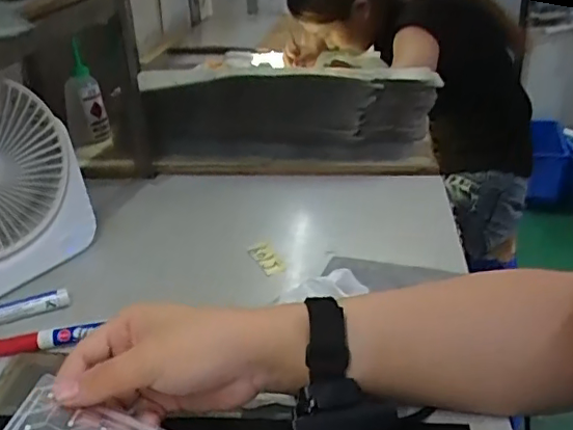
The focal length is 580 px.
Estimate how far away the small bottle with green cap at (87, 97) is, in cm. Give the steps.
Opposite edges: (72, 37), (101, 151)
Physical size ≈ 18.7 cm
Apparent size = sqrt((101 - 72)^2 + (151 - 37)^2) = 118 px
Distance from the camera = focal length * physical size / apparent size = 580 * 18.7 / 118 = 91.9 cm
